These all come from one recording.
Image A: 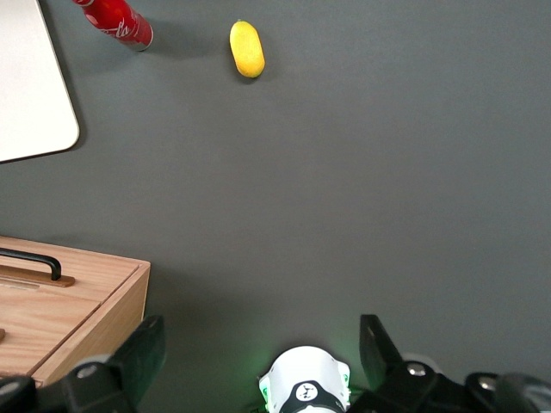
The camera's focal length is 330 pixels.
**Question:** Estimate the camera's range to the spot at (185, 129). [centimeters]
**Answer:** around 56.3 cm

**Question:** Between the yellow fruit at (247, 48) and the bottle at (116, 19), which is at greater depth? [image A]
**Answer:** the yellow fruit

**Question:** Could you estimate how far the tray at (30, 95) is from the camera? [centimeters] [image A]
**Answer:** around 53.8 cm

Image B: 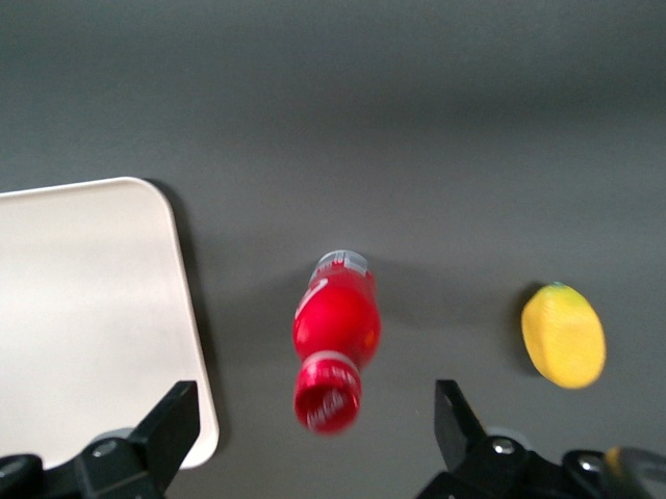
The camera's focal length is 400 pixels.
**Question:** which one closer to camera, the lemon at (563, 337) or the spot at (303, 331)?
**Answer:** the spot at (303, 331)

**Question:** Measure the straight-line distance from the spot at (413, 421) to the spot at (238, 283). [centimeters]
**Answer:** around 19.3 cm

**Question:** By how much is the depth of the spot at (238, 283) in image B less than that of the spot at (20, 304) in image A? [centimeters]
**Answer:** 5.4 cm

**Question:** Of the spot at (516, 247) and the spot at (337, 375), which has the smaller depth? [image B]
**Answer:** the spot at (337, 375)

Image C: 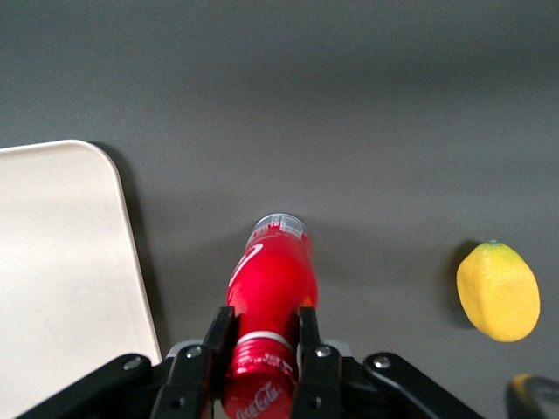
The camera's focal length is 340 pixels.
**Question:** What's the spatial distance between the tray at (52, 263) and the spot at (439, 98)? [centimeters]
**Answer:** around 36.2 cm

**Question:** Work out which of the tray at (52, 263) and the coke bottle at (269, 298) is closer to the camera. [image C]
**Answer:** the coke bottle

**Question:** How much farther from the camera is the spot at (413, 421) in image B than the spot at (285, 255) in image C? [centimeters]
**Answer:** 16.9 cm

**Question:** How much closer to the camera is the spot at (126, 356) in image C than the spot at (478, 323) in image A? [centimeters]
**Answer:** 56.5 cm

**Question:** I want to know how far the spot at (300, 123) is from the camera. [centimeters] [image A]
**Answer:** around 57.4 cm

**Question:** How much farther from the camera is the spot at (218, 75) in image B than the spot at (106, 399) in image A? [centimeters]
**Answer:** 22.6 cm

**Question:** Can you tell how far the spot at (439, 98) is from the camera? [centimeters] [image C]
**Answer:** around 27.3 cm

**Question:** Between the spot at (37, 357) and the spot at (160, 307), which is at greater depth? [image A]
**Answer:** the spot at (160, 307)

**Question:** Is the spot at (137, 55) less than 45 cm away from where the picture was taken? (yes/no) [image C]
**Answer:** yes

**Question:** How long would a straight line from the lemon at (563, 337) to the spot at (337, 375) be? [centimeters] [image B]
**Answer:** around 21.1 cm

